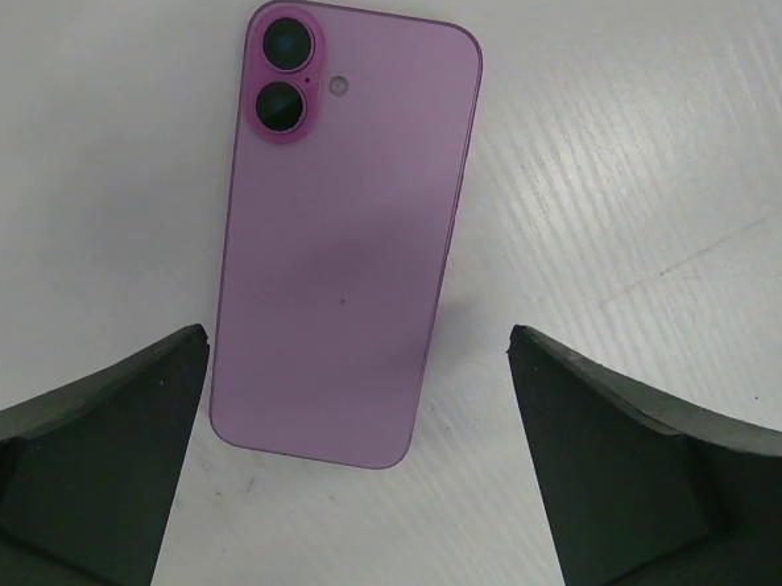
Project the fingertip-to-phone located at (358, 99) vector onto the approach axis: how long is it (mm)?
57 mm.
